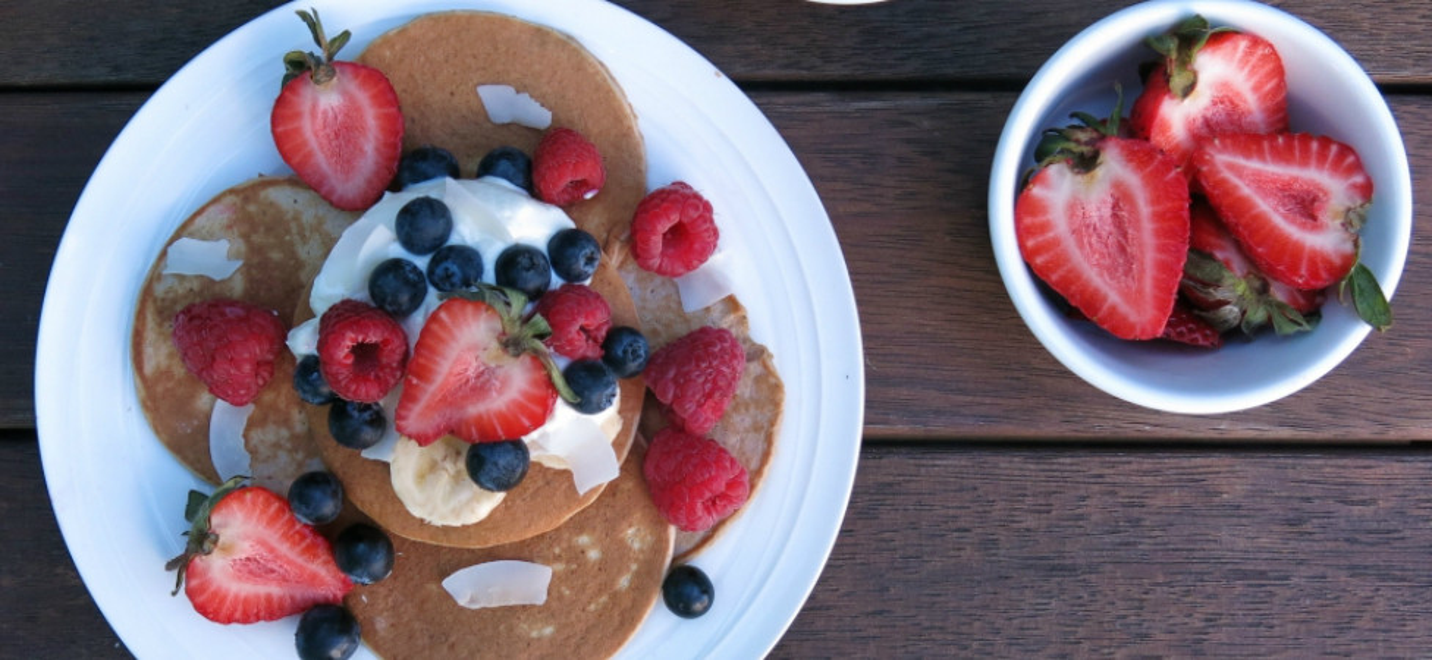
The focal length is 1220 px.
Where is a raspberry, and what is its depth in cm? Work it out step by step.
Position in the image: (229, 346)
Edge pixels: (181, 310), (270, 377)
Apparent size = sqrt((270 - 181)**2 + (377 - 310)**2) = 111 px
True size ~ 2.8 cm
Distance = focal length * true size / apparent size = 1220 * 2.8 / 111 = 30.8 cm
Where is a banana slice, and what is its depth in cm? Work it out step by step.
Position in the image: (439, 483)
Edge pixels: (393, 451), (486, 517)
Apparent size = sqrt((486 - 393)**2 + (517 - 451)**2) = 114 px
True size ~ 2.9 cm
Distance = focal length * true size / apparent size = 1220 * 2.9 / 114 = 31.0 cm
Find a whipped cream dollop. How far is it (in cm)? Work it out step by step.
Position in the image: (490, 235)
Edge pixels: (408, 188), (499, 502)
Apparent size = sqrt((499 - 408)**2 + (502 - 188)**2) = 327 px
True size ~ 8.2 cm
Distance = focal length * true size / apparent size = 1220 * 8.2 / 327 = 30.6 cm
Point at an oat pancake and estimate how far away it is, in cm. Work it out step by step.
Position in the image: (518, 502)
Edge pixels: (366, 514), (641, 402)
Apparent size = sqrt((641 - 366)**2 + (514 - 402)**2) = 297 px
True size ~ 7.8 cm
Distance = focal length * true size / apparent size = 1220 * 7.8 / 297 = 32.0 cm
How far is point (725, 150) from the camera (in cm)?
32.8
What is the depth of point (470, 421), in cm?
29.4
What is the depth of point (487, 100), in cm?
32.3
